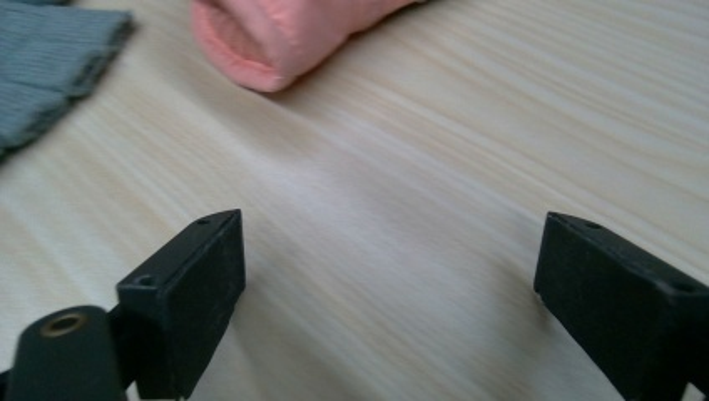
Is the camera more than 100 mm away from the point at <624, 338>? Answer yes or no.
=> no
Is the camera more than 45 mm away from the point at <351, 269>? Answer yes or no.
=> yes
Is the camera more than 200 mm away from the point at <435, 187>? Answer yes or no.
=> no
